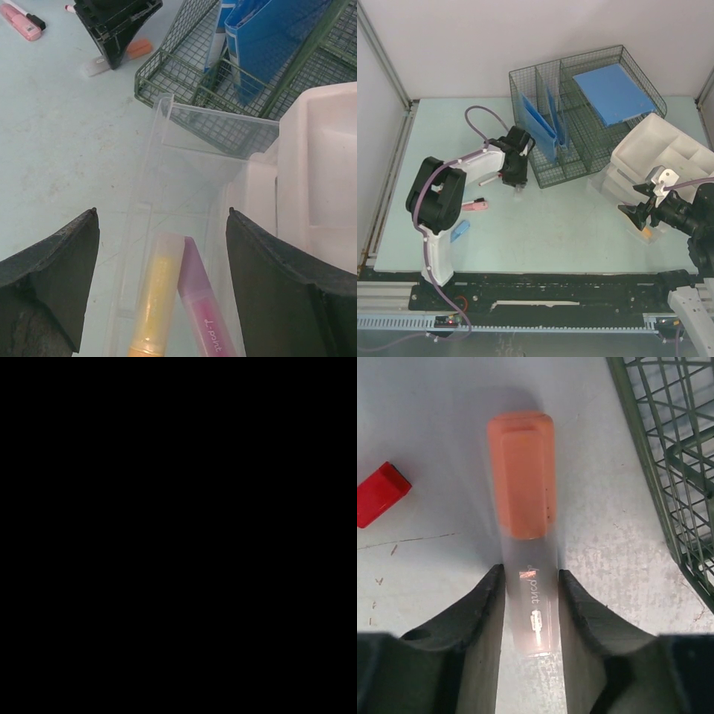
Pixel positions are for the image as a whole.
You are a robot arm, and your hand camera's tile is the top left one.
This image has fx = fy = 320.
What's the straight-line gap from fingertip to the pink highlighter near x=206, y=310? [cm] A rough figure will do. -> around 10 centimeters
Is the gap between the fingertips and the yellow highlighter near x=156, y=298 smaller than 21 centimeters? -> yes
